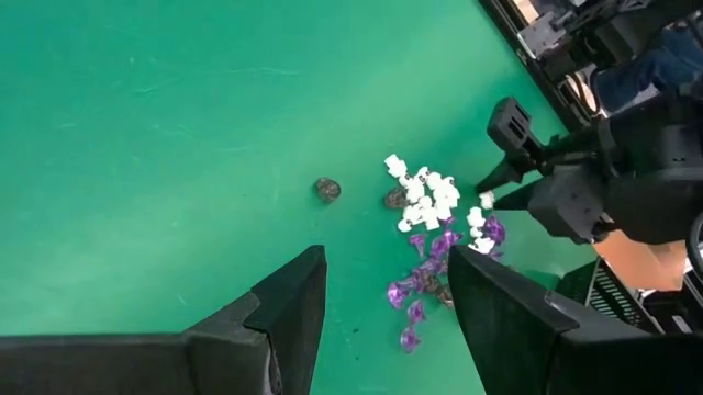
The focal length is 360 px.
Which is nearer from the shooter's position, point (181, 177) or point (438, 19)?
point (181, 177)

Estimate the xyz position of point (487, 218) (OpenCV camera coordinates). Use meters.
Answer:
(0.160, 0.023, 0.429)

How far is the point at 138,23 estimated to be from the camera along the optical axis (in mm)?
289

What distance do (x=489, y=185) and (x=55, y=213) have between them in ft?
1.281

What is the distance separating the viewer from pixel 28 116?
9.09 inches

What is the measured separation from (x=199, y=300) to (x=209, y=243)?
0.041m

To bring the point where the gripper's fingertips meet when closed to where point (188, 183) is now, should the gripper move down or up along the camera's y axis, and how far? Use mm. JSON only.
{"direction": "up", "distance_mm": 31}

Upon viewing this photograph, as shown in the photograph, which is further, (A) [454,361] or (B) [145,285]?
(A) [454,361]

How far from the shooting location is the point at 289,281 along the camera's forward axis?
0.260 feet

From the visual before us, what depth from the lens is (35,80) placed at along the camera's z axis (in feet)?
0.785

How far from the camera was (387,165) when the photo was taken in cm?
37.5

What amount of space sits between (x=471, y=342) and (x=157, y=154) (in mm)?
258

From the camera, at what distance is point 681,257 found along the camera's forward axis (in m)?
0.511

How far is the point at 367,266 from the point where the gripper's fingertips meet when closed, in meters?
0.220

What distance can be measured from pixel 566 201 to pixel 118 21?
40.3 centimetres

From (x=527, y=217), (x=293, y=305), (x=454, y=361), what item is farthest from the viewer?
(x=527, y=217)

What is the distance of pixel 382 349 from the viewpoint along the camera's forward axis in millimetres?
307

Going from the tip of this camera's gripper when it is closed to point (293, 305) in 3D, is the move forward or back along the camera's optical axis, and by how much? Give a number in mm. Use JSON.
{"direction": "back", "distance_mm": 40}

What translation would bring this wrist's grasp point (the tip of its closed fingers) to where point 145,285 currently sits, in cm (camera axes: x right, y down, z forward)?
(-14.9, 3.8, 12.5)

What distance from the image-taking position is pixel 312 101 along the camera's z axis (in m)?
0.353

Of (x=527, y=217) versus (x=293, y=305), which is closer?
(x=293, y=305)

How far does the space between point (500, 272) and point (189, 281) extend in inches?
8.90

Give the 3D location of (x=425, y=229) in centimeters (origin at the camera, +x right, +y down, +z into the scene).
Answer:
(7.4, 3.1, 37.2)

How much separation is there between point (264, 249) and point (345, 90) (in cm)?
19.4

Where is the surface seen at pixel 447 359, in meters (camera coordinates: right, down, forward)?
(0.089, 0.152, 0.338)

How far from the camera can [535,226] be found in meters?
0.474

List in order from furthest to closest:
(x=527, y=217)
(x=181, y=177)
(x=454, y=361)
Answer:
(x=527, y=217)
(x=454, y=361)
(x=181, y=177)
